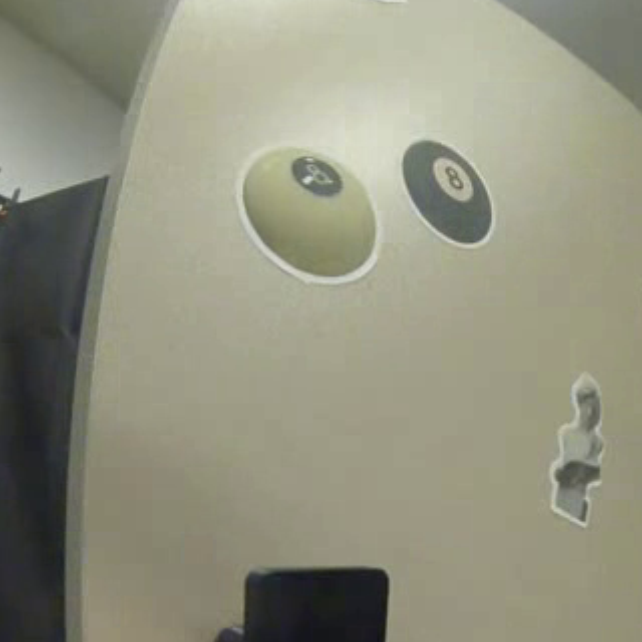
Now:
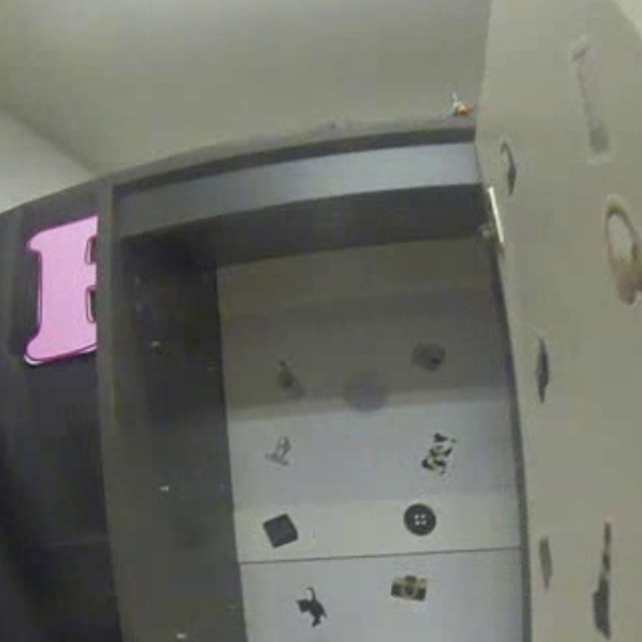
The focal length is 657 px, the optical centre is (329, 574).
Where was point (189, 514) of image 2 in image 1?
hidden
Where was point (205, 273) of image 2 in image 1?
hidden
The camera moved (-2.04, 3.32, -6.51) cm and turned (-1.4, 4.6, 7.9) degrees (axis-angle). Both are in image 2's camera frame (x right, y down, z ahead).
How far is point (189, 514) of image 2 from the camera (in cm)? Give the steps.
Match in image 1: hidden, so can't triangulate
Depth by eye ≈ 67.2 cm
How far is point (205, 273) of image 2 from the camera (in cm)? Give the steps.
Match in image 1: hidden, so can't triangulate
Depth by eye ≈ 73.5 cm
